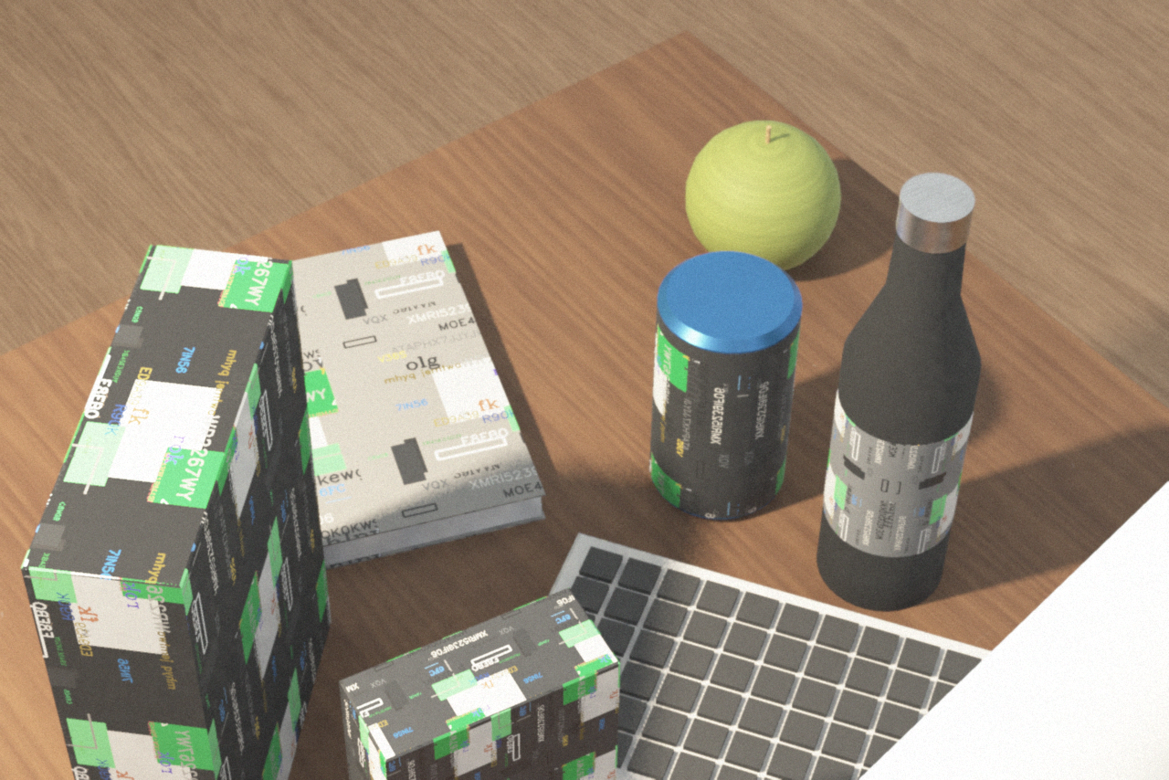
Query: What is the distance between the camera and the bottle near [903, 412]?
Result: It's about 100.1 cm away.
Query: If I'm looking through this camera, how far away is point [963, 132]?
Result: I'd say 260.5 cm.
Query: Assess if the book near [405, 405] is at a larger distance from the camera than the box near [187, 534]. True or false?
Result: True.
Query: Depth reading at the can near [723, 383]?
Result: 106.3 cm, roughly.
Query: Tell me the distance from the viewpoint to point [534, 493].
Result: It's 112.2 cm away.
Query: Report the depth value at point [940, 485].
Result: Around 104.1 cm.
Query: In three-dimensional space, how far apart are the can near [723, 383] and the box near [187, 534]?
Result: It comes to 31.6 cm.
